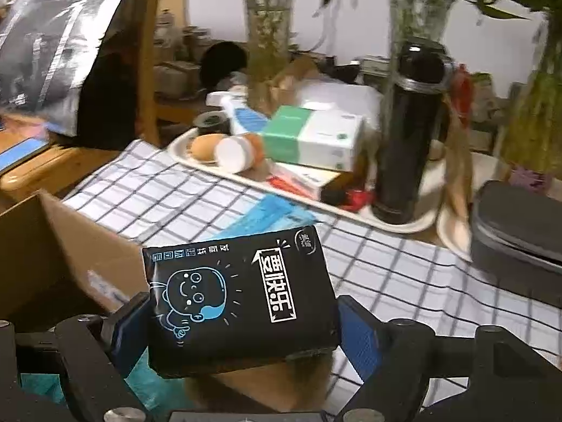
The vector from the cardboard box at pixel (41, 264) to the tray at pixel (252, 178) has a length of 36.2 centimeters.
The real-world width of the wet-wipe pack at pixel (238, 303) is close to 5.5 centimeters.
Relative to the camera, the wet-wipe pack at pixel (238, 303) sits at a depth of 12.2 centimeters.
